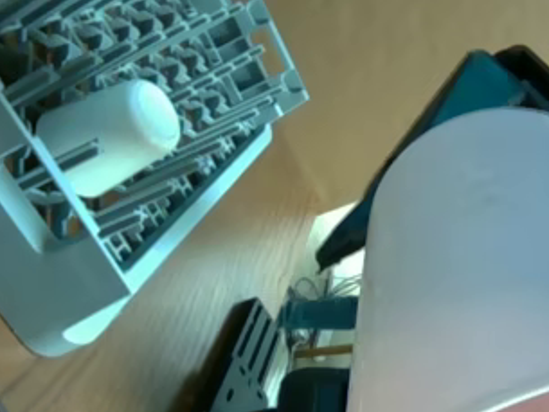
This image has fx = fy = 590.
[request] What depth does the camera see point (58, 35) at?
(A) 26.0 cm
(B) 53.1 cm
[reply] B
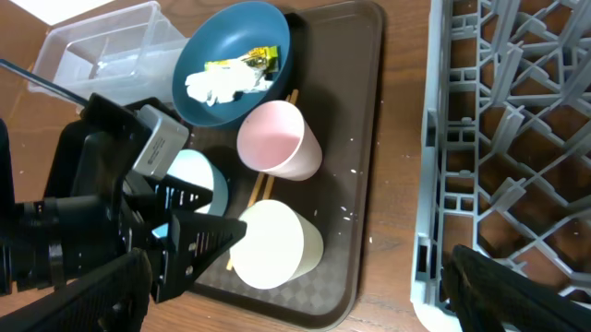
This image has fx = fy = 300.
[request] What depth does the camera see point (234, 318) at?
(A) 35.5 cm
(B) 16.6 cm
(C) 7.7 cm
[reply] A
